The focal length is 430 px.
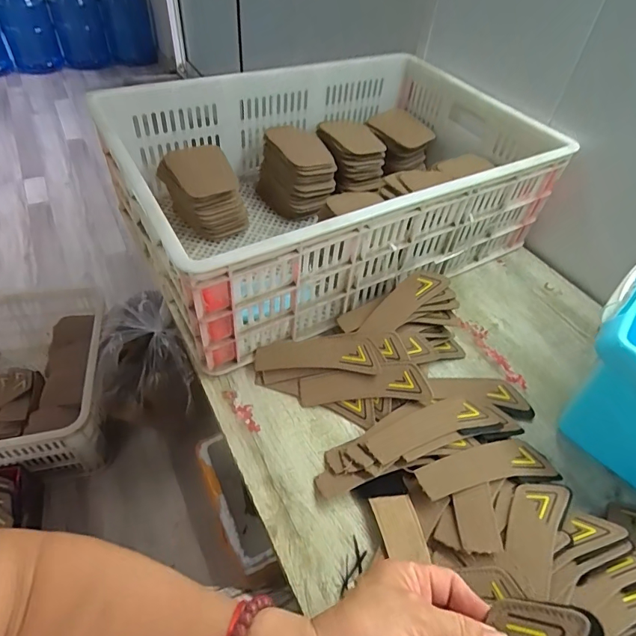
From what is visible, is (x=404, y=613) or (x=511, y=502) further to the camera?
(x=511, y=502)

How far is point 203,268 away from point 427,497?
31.6 centimetres

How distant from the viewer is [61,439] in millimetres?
869

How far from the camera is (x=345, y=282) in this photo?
0.569 meters

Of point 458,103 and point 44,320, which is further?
point 44,320

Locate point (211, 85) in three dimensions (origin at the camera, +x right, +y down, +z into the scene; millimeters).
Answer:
(-171, -373, 691)

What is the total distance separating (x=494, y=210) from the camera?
25.54 inches

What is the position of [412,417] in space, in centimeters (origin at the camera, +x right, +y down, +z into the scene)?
(10.7, 11.3, 48.7)

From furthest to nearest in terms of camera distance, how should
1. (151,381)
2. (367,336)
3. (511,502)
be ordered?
(151,381) → (367,336) → (511,502)

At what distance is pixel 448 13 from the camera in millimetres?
819

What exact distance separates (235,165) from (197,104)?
0.182 metres

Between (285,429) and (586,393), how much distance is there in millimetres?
334

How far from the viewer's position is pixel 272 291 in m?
0.493

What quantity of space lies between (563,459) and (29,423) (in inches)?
40.22

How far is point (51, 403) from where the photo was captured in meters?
1.020

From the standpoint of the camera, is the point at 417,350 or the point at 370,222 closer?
the point at 370,222

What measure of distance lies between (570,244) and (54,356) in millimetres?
1237

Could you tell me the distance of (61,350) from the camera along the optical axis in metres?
1.109

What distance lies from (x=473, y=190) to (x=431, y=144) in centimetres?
35.1

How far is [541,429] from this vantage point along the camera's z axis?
0.525 meters

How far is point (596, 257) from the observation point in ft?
2.914

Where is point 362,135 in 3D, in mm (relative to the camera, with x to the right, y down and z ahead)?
(94, -383, 906)

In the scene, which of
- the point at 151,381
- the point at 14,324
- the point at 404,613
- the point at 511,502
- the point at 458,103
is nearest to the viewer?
the point at 404,613
